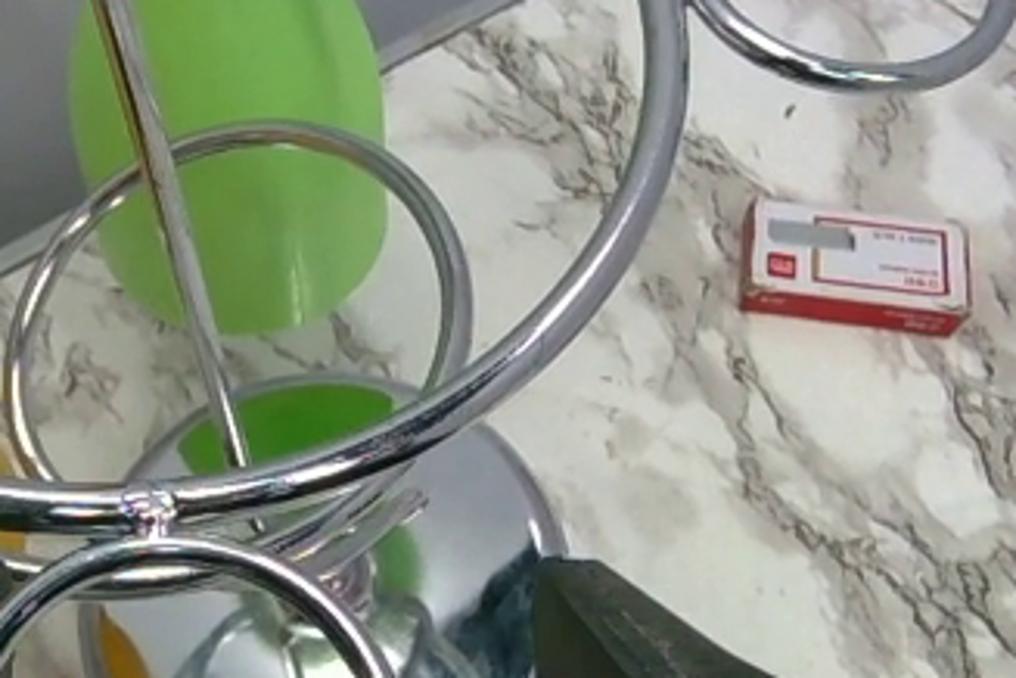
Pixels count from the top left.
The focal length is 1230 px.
Prompt: What's the camera depth reading for the small red-and-white box at (815,262) in centimeters?
Response: roughly 40.2 centimeters

Prompt: what length is the small red-and-white box at (815,262)
Use centimeters.
Response: roughly 7.2 centimeters

